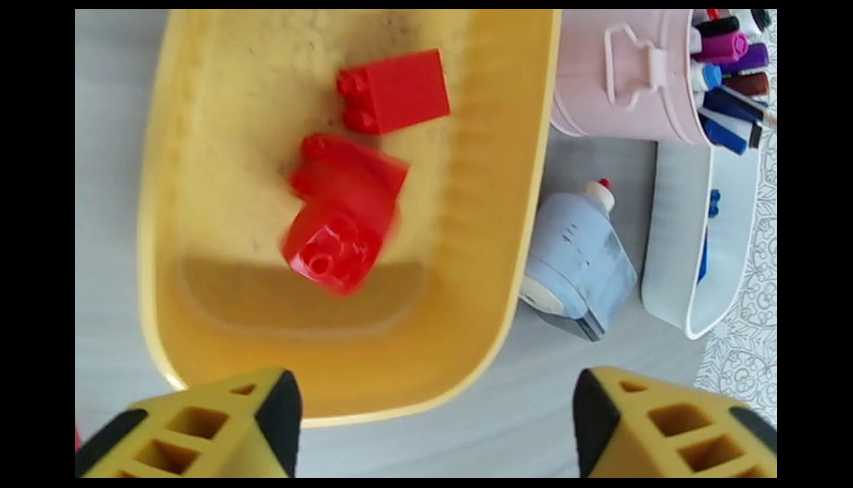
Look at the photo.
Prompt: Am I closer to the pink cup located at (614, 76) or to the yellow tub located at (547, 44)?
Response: The yellow tub

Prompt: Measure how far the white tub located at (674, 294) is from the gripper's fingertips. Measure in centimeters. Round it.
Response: 33cm

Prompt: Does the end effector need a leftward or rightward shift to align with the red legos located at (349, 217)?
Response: Left

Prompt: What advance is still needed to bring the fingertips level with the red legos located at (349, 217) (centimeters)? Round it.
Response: 9cm

